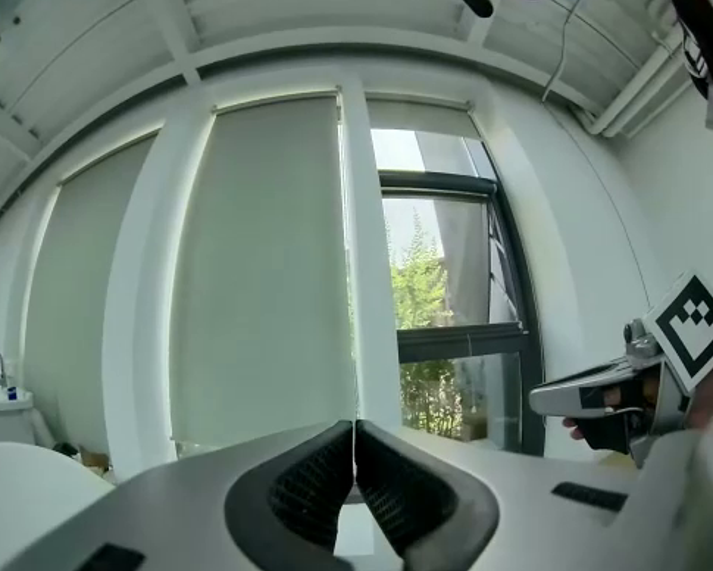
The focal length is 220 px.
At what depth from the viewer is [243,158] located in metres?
1.05

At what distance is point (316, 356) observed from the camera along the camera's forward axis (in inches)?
31.15

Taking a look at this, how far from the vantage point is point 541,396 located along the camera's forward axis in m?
0.16

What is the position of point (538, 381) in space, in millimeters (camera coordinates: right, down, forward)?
(928, 457, 871)

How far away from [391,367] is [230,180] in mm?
1151

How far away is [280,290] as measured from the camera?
0.86m

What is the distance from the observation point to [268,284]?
86.3 centimetres

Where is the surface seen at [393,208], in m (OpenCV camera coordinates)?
(0.212, -0.452, 1.272)

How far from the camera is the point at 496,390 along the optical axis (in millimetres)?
1177

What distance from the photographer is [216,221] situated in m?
0.94

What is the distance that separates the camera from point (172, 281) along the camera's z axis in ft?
2.80

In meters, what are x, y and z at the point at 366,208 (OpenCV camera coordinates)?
(0.035, -0.266, 0.755)

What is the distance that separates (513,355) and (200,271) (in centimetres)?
165.5

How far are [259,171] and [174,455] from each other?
1.42 metres

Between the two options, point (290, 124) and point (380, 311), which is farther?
point (290, 124)

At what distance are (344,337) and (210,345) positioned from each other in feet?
1.81

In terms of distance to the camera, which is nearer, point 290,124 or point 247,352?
point 247,352

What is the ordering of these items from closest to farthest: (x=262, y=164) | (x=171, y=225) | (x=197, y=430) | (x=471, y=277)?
(x=197, y=430), (x=171, y=225), (x=262, y=164), (x=471, y=277)

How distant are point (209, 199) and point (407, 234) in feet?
3.50

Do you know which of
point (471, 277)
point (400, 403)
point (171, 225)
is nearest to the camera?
point (400, 403)

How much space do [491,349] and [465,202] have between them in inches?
36.00

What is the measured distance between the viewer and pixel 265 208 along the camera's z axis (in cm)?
96.4

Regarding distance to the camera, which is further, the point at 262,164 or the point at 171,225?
the point at 262,164
